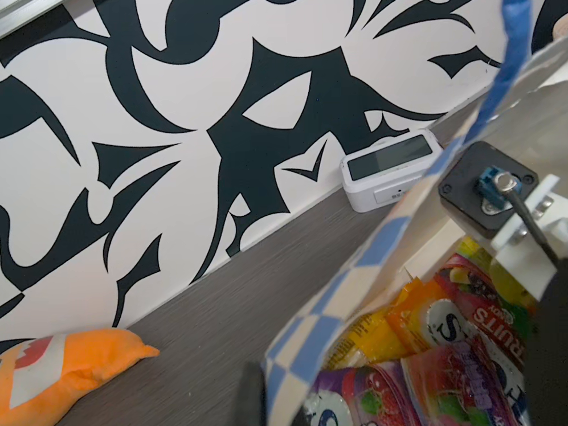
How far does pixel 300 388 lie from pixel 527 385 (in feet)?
0.23

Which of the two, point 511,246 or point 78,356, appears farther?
point 78,356

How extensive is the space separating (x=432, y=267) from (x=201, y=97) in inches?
13.78

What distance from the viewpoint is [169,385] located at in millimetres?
473

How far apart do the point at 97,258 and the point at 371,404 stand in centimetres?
43.6

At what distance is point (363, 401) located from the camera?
10.64 inches

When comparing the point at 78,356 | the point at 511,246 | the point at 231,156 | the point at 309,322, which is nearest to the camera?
the point at 309,322

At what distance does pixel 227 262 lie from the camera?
0.63 meters

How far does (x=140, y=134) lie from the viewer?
1.639 ft

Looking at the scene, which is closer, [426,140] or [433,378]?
[433,378]

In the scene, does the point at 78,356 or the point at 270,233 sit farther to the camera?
the point at 270,233

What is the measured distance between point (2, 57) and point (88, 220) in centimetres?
21.6

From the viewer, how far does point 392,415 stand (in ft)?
0.86

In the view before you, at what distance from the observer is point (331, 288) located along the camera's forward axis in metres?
0.10

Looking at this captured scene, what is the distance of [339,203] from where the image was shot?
58.2 cm

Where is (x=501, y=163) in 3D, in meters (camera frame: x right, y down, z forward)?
(0.105, -0.024, 0.191)

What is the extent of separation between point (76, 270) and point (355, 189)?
1.345ft

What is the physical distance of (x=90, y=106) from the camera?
46.0cm

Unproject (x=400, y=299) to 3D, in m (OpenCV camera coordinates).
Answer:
(0.094, 0.064, 0.328)

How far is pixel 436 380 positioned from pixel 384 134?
432mm

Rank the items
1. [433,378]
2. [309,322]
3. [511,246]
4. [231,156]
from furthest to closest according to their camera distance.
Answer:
[231,156] > [433,378] > [511,246] > [309,322]

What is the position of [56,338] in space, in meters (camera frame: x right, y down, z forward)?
(-0.296, 0.149, 0.498)

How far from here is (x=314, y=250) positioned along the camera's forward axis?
534 mm
